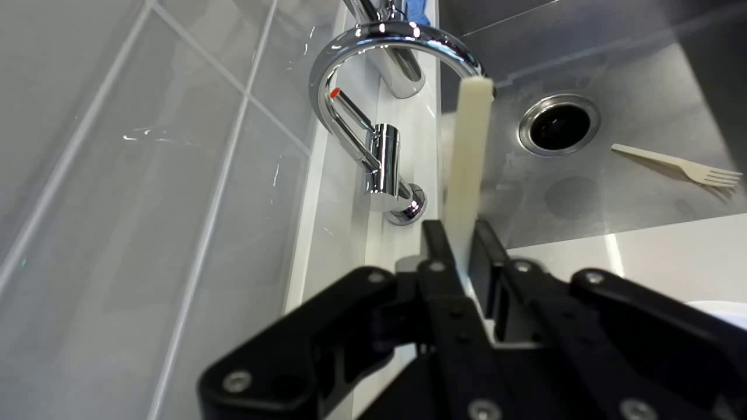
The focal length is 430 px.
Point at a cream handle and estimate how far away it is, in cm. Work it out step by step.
Location: (468, 157)
Opposite edges: (449, 171), (482, 175)
Size in pixels = sqrt((482 - 449)^2 + (175 - 171)^2) = 33 px
Actual size: about 1.2 cm
Depth = focal length * actual size / size in pixels = 430 * 1.2 / 33 = 15.6 cm
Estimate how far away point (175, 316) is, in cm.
29.8
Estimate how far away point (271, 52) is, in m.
0.44
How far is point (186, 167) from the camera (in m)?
0.33
